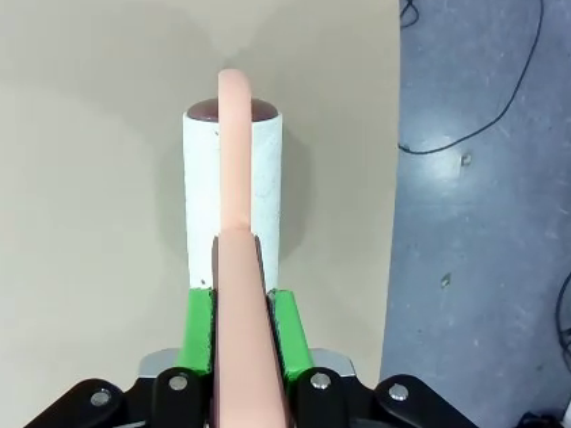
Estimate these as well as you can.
Give an estimate of the distance between the lint roller at pixel (233, 188) and pixel (265, 38). Reply in plain English.
11.6 centimeters or so.
Could you estimate how far the lint roller at pixel (233, 188) is from the camera? Reply in plain English.
Depth: 17.0 centimeters.
Tell me if pixel (491, 396) is farther away than pixel (213, 389).
Yep
i need the depth for pixel (563, 351)
Reply in plain English.
Close to 138.5 centimeters.
camera to pixel (148, 54) distance pls
Reply in plain English.
Somewhere near 25.1 centimeters.
How far off is pixel (148, 54) from pixel (491, 396)? Reply in plain English.
Roughly 157.1 centimeters.
